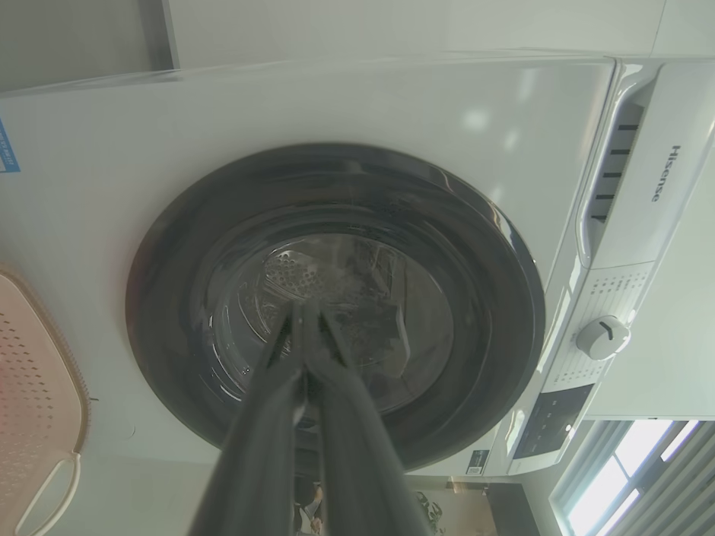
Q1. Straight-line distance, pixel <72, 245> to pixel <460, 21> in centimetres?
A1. 83.1 centimeters

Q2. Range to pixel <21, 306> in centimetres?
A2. 37.5 centimeters

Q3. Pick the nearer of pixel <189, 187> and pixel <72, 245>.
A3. Pixel <189, 187>

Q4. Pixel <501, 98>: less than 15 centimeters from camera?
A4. Nope

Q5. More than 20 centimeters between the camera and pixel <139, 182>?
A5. Yep

